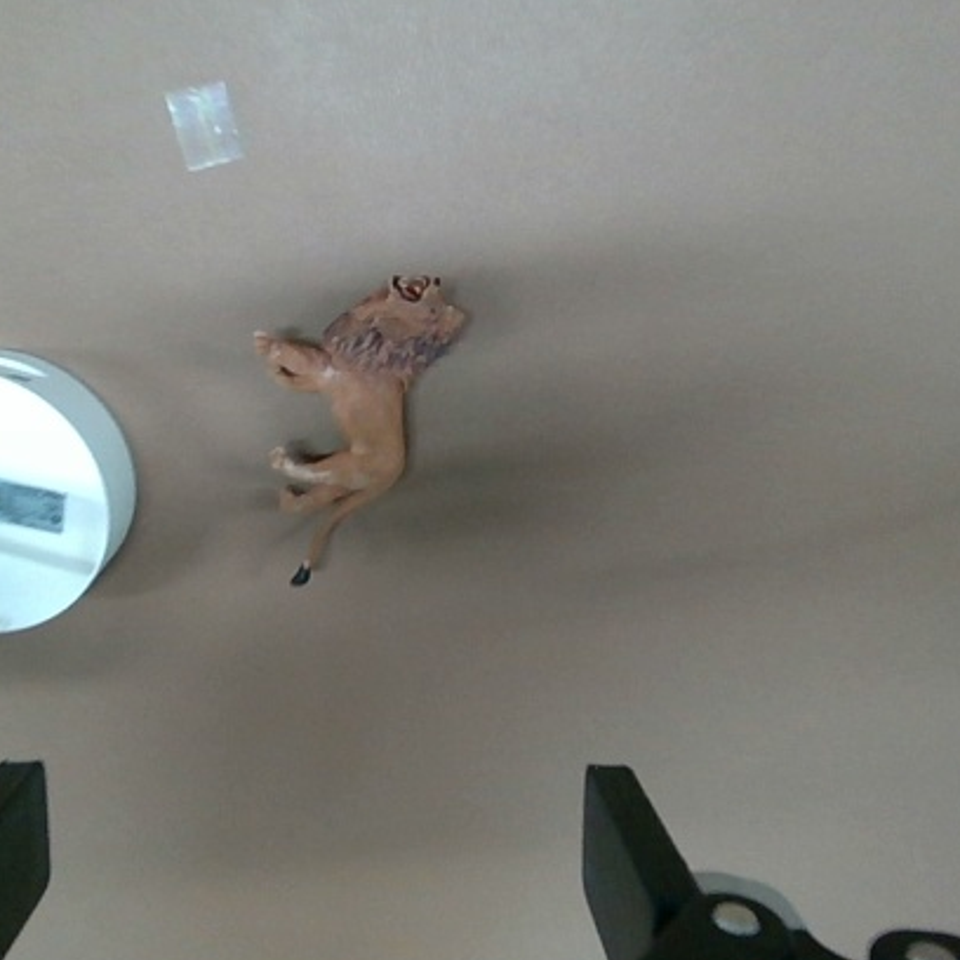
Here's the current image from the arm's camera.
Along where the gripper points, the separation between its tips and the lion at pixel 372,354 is 7.9 inches.
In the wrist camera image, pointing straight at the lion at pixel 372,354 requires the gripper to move up.
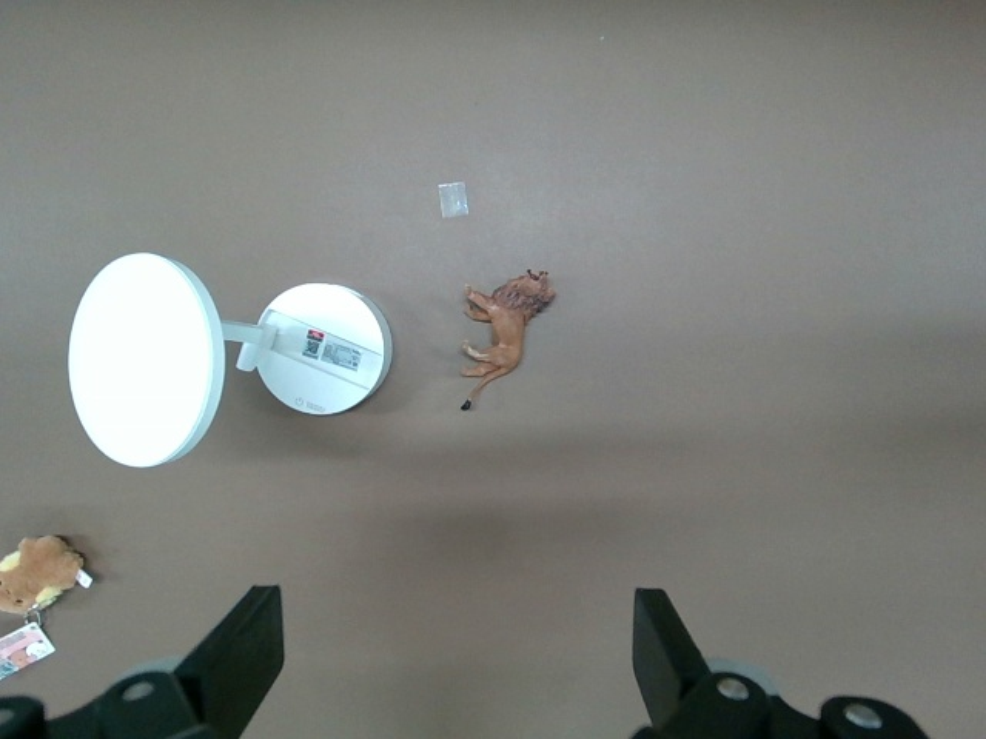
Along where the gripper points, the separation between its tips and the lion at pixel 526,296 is 15.1 inches.
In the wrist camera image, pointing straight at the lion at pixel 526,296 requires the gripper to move up.
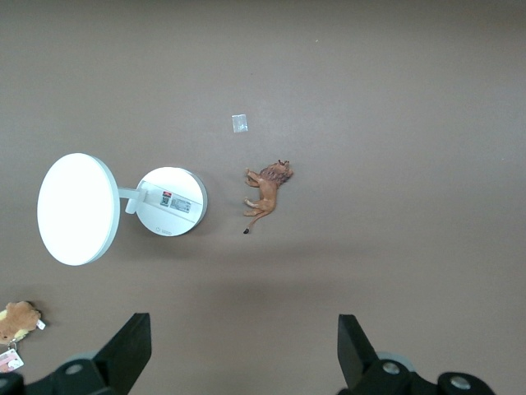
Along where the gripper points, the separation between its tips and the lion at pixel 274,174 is 15.2 inches.
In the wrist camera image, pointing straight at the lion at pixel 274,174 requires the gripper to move up.
